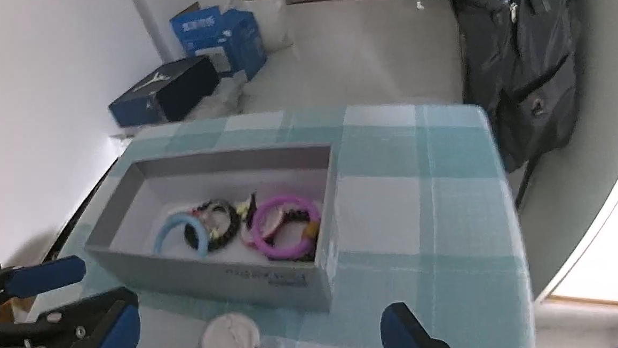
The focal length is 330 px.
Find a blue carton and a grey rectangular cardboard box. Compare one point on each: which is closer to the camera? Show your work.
Blue carton: pixel (227, 39), depth ≈ 124.1 cm
Grey rectangular cardboard box: pixel (156, 188), depth ≈ 30.8 cm
Depths: 30.8 < 124.1
Closer: grey rectangular cardboard box
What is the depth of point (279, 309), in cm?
22.3
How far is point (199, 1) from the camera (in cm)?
143.0
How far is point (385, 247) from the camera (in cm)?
22.7
